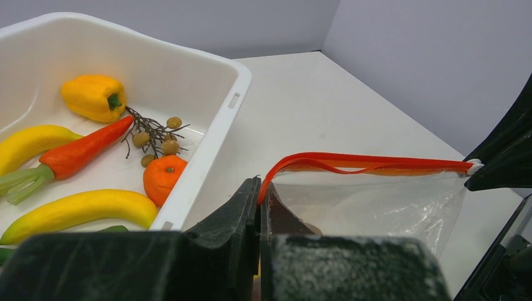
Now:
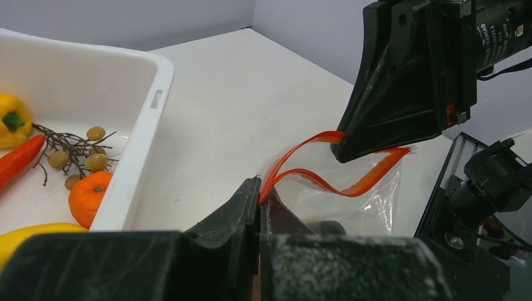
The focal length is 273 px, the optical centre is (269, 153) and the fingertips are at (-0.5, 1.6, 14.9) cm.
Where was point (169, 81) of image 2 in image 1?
[246, 87]
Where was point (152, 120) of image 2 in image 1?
[228, 119]
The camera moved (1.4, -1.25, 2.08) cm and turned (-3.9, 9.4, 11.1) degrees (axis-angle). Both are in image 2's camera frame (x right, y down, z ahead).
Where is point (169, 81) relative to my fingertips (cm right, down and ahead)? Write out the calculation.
Match in image 1: (246, 87)
Lens distortion: small, but the shift is too small to rely on once the turn is undone
Depth: about 34.2 cm
Right of the camera: about -12.7 cm
Down from the camera: about -9.2 cm
From the fingertips = (right, down, depth) - fingertips = (-12.7, -9.2, 34.2) - (-0.5, 1.6, 14.9) = (-12.2, -10.8, 19.3) cm
Would the fingertips close on that exact spot? no
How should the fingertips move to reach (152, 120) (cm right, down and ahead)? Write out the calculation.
Match in image 1: (228, 119)
Lens distortion: small
Corrected for the turn = (228, 119) rotated by (3.9, -9.4, -11.1) degrees = (172, 112)
Disparity in x = 172 - 152 = 20 px
Pixels from centre = 172 - 269 = -97 px
Depth = (focal length * move right - pixels from centre * move ahead) / disparity = (273 * 1.4 - (-97) * 2.08) / 20 = (382.2 - (-201.76)) / 20 = 583.96 / 20 = 29.2 cm
Right of the camera = (x - centre x) * depth / focal length = (152 - 269) * 29.2 / 273 = -12.5 cm
Down from the camera = (y - centre y) * depth / focal length = (120 - 153) * 29.2 / 273 = -3.5 cm
From the fingertips = (right, down, depth) - fingertips = (-12.5, -3.5, 29.2) - (-0.5, 1.6, 14.9) = (-12.0, -5.1, 14.3) cm
Would the fingertips close on that exact spot? no
